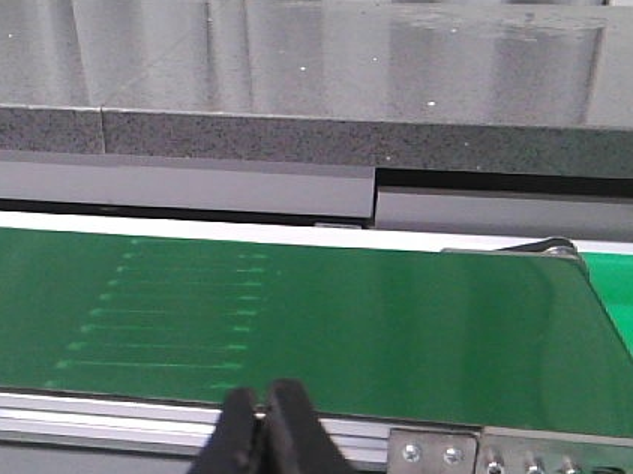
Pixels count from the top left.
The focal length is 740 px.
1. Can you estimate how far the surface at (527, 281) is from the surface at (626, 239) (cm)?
26.1 cm
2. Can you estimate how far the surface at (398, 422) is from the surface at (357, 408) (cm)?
1.7 cm
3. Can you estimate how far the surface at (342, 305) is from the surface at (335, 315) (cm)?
1.1 cm
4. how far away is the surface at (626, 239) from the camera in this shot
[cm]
62.8 cm
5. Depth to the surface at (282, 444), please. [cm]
9.2 cm
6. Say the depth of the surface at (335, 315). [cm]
36.8 cm
